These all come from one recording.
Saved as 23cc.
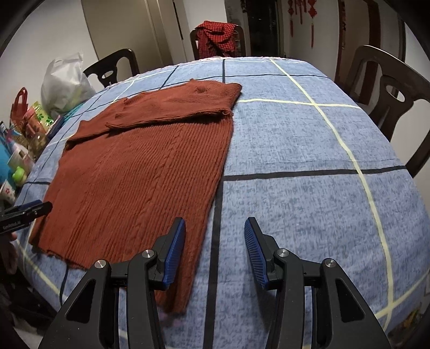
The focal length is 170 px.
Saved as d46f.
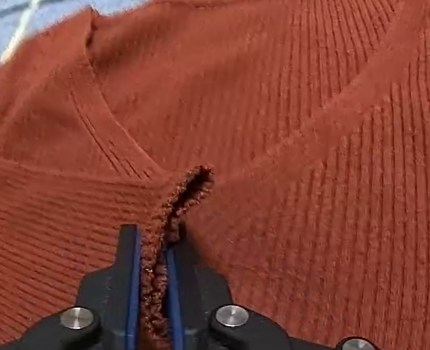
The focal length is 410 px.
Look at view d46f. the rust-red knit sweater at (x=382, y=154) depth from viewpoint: 12.8 centimeters
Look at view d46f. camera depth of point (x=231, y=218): 13.5 centimeters
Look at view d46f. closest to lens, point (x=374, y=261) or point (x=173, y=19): point (x=374, y=261)
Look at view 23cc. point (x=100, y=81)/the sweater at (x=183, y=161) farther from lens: point (x=100, y=81)
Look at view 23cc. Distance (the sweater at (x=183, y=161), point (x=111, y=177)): 9.1 centimeters
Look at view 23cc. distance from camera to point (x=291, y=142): 17.4 centimeters
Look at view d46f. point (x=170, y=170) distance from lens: 15.3 centimeters
